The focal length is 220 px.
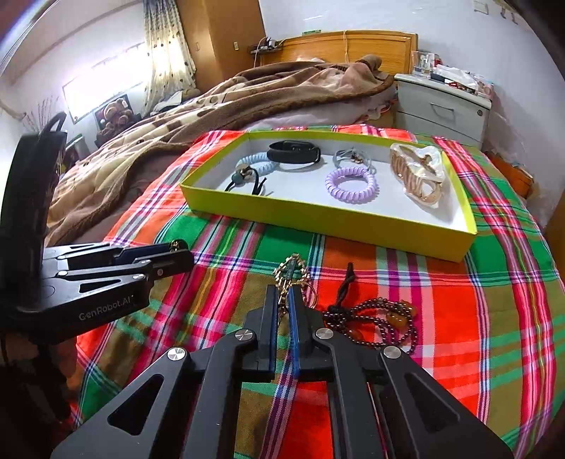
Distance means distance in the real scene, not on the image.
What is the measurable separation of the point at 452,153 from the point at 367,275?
28.2 centimetres

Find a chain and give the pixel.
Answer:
(291, 272)

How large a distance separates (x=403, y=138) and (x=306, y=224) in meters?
0.25

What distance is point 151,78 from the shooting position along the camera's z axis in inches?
59.76

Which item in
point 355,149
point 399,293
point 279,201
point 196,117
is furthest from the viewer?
point 196,117

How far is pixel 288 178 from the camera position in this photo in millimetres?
238

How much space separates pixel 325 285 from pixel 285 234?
59 mm

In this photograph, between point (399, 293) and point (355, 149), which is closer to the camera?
point (399, 293)

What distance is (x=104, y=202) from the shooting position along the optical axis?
397mm

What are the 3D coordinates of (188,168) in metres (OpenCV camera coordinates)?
(-0.144, -0.106, 0.305)

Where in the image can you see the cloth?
(494, 318)

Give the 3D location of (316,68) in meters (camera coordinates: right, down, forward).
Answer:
(0.186, -0.883, 0.877)

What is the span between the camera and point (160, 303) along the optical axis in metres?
0.15

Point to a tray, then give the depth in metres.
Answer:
[328, 226], 0.164 metres

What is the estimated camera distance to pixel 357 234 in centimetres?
15.8

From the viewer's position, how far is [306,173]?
9.51 inches

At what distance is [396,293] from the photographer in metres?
0.13

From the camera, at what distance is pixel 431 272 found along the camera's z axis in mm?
134

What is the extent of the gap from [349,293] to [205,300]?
0.339ft

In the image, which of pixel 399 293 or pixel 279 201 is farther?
pixel 279 201
